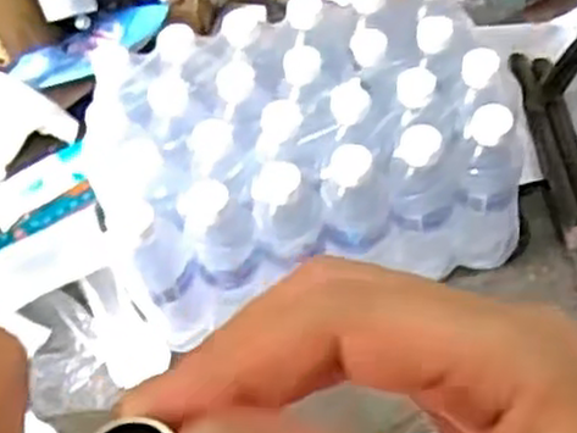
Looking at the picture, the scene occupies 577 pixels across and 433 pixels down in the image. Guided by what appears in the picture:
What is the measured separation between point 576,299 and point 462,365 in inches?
29.76

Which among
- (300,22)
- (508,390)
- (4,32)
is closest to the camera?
(508,390)

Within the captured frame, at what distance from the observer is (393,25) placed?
2.830 ft

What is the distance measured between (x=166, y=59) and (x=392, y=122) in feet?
0.727

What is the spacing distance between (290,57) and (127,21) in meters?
0.351

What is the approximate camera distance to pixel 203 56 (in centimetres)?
85.3

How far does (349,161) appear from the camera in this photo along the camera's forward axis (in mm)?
751

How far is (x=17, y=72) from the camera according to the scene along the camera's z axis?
43.51 inches

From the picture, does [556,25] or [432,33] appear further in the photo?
[556,25]

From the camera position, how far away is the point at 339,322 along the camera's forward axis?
0.606 ft

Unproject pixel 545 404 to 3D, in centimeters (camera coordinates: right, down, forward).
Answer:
(5.0, 3.7, 17.4)

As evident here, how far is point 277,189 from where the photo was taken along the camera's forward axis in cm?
75.2

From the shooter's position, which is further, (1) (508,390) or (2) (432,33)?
(2) (432,33)

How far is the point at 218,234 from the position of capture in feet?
2.607

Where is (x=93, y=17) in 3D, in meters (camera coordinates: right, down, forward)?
(-0.233, -0.238, 1.108)

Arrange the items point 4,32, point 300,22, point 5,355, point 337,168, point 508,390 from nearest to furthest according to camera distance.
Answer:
point 508,390 < point 5,355 < point 337,168 < point 300,22 < point 4,32

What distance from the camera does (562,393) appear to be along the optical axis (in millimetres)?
174

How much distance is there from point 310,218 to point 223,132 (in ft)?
0.347

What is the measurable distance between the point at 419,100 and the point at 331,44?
4.77 inches

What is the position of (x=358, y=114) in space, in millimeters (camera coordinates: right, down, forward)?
(61, -90, 798)

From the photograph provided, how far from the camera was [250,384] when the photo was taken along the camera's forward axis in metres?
0.185

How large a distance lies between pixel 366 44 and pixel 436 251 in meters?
0.221
